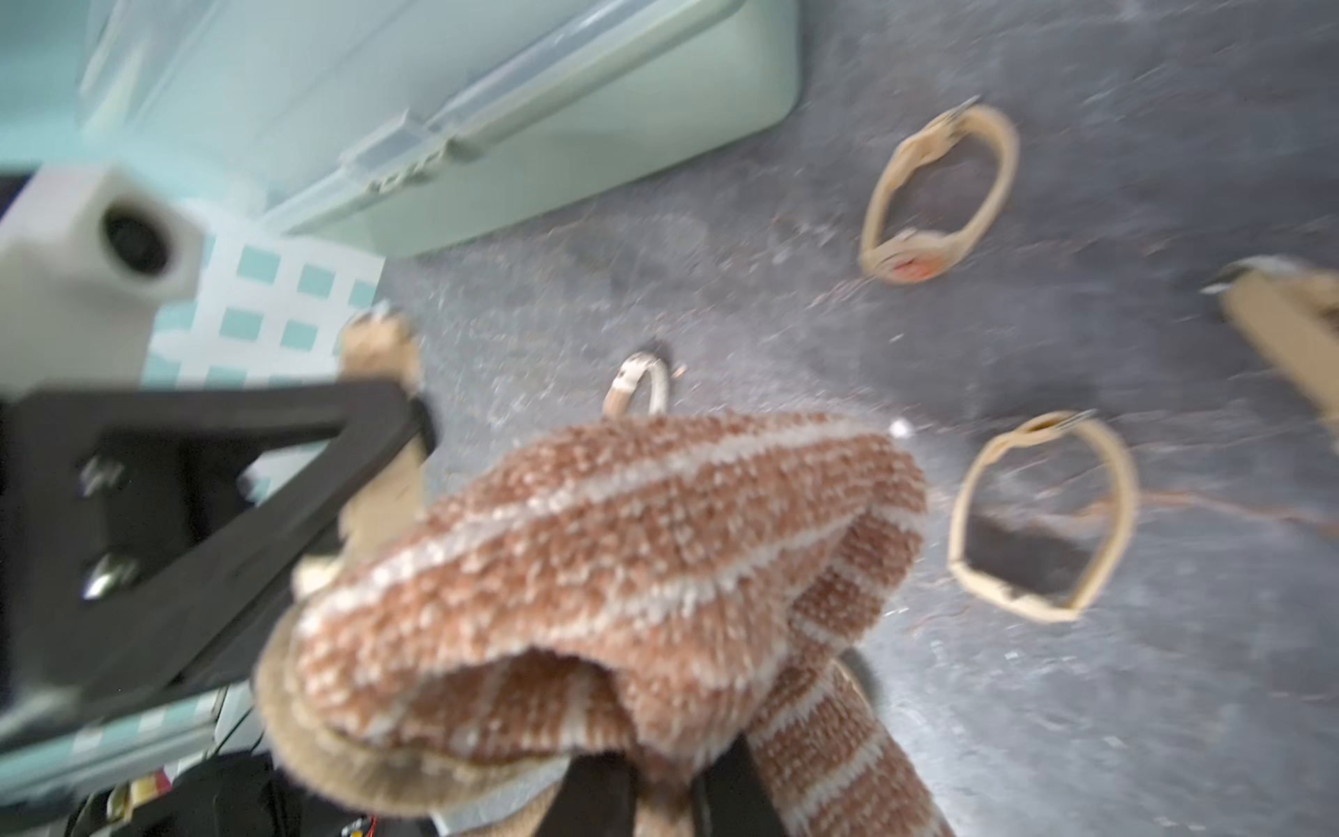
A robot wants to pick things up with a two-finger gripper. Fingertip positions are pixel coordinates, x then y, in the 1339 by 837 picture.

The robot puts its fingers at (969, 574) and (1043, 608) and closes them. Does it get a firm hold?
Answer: No

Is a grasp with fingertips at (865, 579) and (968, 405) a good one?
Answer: No

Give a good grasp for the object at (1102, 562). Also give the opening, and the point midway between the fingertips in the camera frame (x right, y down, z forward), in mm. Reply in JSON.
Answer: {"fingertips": [[945, 454], [1151, 566]], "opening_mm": 72, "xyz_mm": [152, 36, 188]}

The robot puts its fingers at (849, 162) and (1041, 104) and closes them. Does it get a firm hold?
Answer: No

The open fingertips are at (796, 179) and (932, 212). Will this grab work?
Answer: No

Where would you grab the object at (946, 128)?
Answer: [[862, 181], [1016, 232]]

